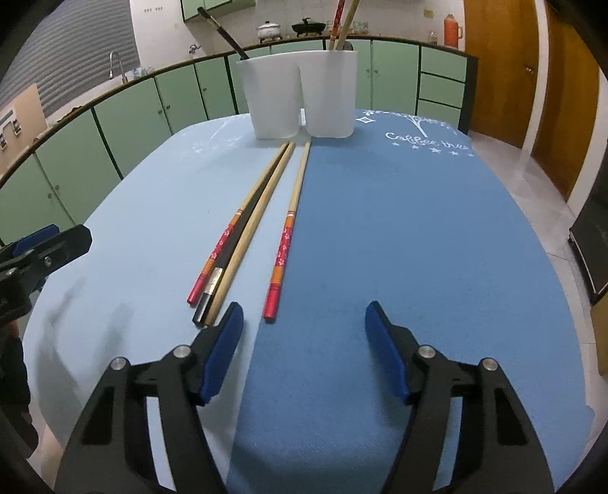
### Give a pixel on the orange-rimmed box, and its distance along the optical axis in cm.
Not in frame.

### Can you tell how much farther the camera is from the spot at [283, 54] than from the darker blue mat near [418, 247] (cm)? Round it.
5 centimeters.

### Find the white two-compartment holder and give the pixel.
[300, 95]

